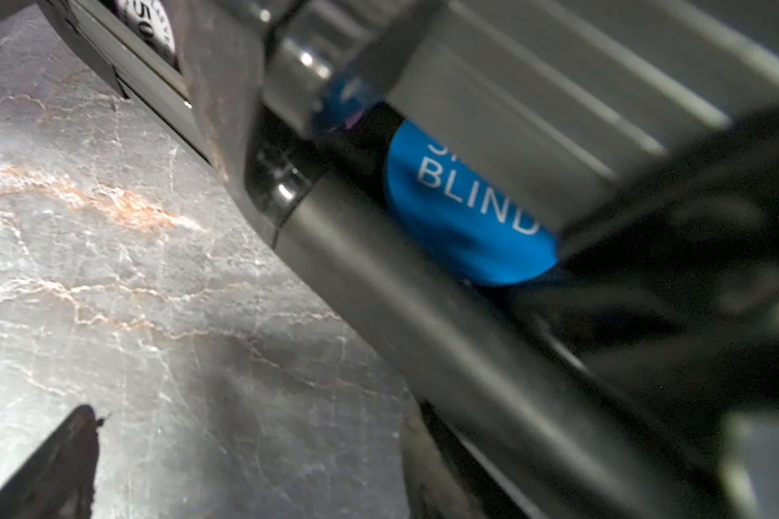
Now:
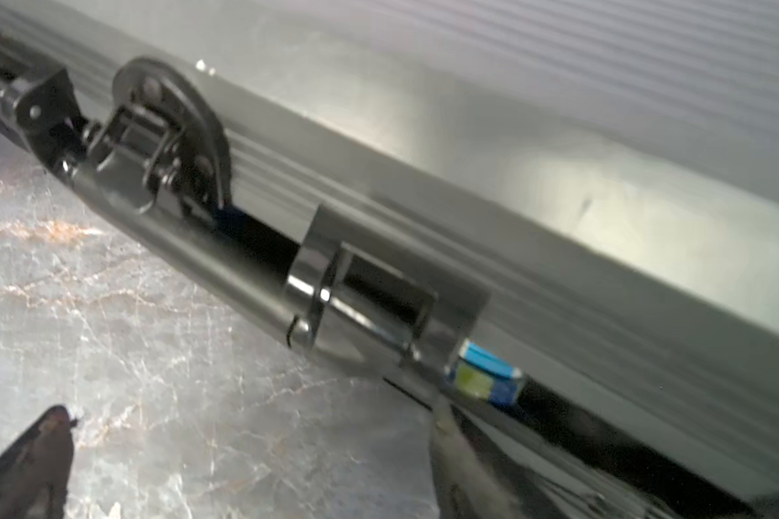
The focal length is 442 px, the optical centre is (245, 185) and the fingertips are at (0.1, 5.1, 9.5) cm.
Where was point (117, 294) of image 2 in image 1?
[219, 334]
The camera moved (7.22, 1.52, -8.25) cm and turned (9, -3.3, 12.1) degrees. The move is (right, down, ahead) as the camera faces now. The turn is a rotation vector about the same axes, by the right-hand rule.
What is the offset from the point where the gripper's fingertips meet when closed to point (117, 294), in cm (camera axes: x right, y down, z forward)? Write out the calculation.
In image 1: (219, 334)
Lens distortion: small
With the camera's turn undone = (219, 334) rotated by (-9, 3.3, -12.1) degrees = (285, 416)
Disparity in x = 285 − 117 = 168 px
Pixels from centre = 285 − 245 = 40 px
Depth = (focal length × move right − pixels from centre × move ahead) ÷ disparity = (442 × 7.22 − 40 × (-8.25)) ÷ 168 = (3191.24 − (-330)) ÷ 168 = 3521.24 ÷ 168 = 21.0 cm
Right of the camera ≈ -6.1 cm
Down from the camera ≈ 4.8 cm
Offset = (right, down, depth) − fingertips = (-6.1, 4.8, 21.0) − (0.1, 5.1, 9.5) = (-6.2, -0.3, 11.5) cm
Between the fingers? no
